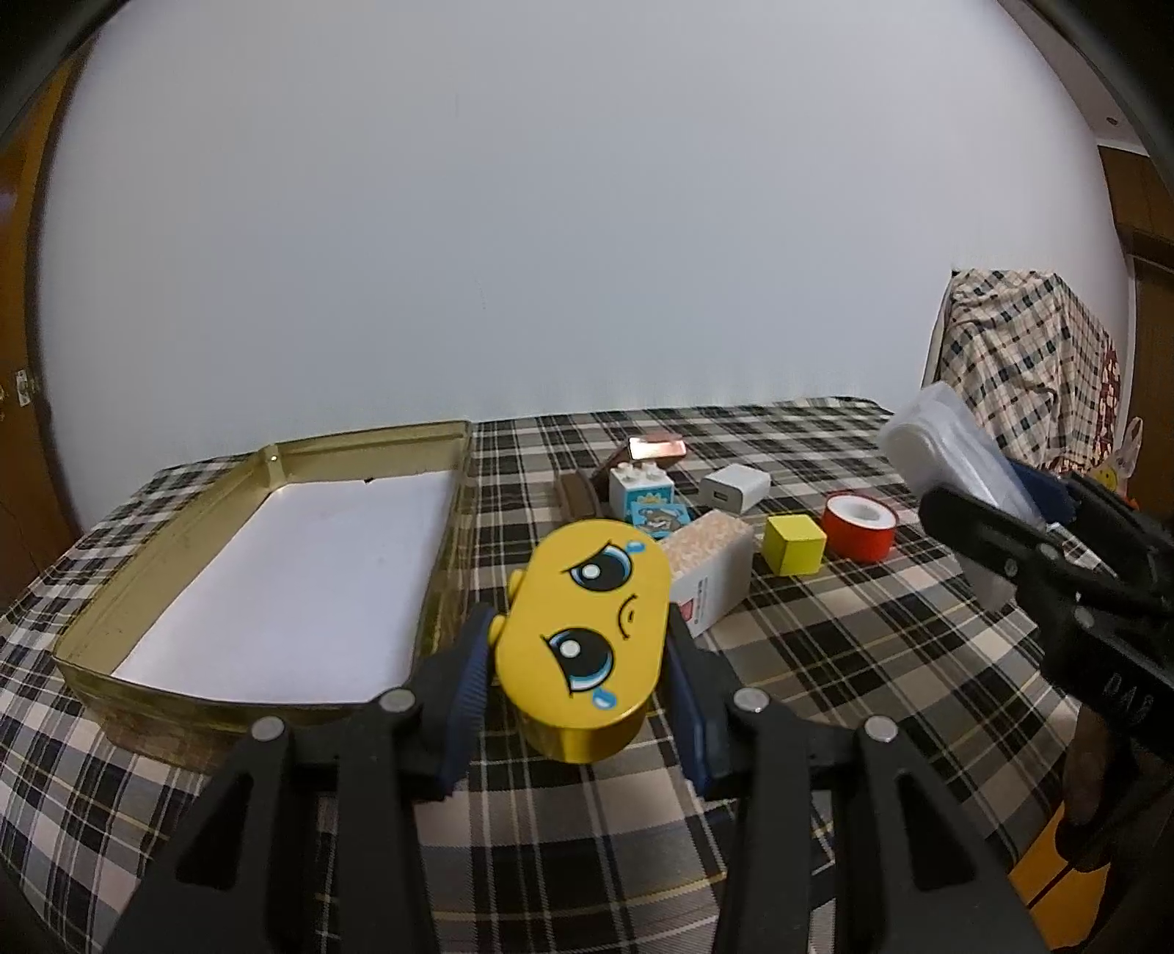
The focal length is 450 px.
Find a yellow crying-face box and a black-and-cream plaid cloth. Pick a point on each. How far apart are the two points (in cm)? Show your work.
Yellow crying-face box: at (580, 634), depth ~ 8.8 cm
Black-and-cream plaid cloth: at (544, 856), depth ~ 10.1 cm
Difference in the image plane ~ 7.7 cm
Depth difference = 10.1 - 8.8 = 1.3 cm
Straight-line distance = sqrt(difference in the image plane**2 + depth difference**2) = sqrt(7.7**2 + 1.3**2) = 7.8 cm
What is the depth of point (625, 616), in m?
0.092
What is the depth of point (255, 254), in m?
0.377
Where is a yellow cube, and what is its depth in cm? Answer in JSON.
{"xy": [792, 541], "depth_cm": 21.6}
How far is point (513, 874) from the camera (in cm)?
9.5
